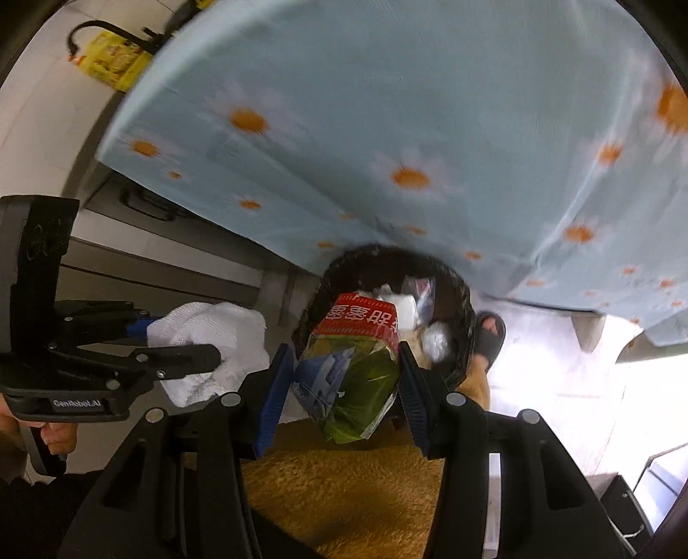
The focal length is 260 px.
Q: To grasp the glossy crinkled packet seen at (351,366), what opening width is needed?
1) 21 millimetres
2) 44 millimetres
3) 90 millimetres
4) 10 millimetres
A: 2
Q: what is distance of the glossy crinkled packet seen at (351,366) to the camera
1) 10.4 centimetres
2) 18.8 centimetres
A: 1
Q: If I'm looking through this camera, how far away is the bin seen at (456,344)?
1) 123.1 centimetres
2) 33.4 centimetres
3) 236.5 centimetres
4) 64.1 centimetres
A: 2
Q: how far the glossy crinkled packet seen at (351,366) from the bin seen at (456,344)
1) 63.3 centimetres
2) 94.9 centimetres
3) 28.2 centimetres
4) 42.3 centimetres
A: 3
